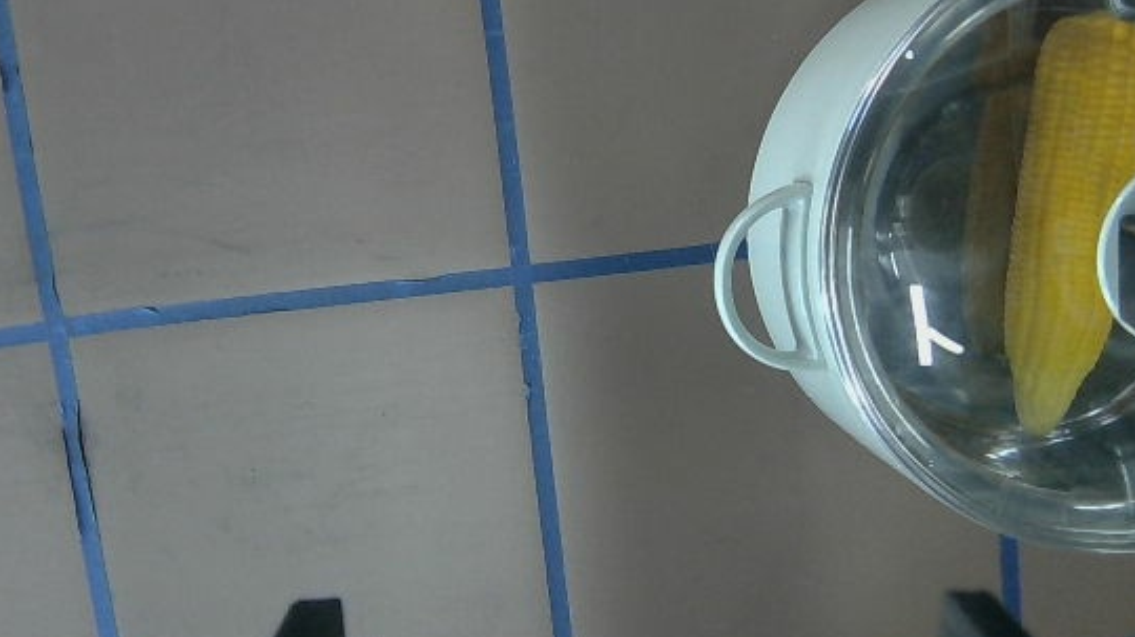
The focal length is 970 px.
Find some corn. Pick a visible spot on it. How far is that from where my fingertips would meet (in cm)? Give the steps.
Where the fingertips would meet: at (633, 617), depth ≈ 16.0 cm
Corn: at (1102, 76), depth ≈ 39.2 cm
Ahead = object depth - fingertip depth = 39.2 - 16.0 = 23.2 cm
Right of the fingertips ≈ 20.6 cm
Down from the fingertips ≈ -13.4 cm
Straight-line distance = √(ahead² + right² + down²) = √(23.2² + 20.6² + (-13.4)²) = 33.8 cm
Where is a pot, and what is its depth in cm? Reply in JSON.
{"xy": [934, 270], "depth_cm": 45.1}
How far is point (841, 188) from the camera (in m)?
0.359
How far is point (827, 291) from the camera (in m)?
0.360
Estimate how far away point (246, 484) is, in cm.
50.6
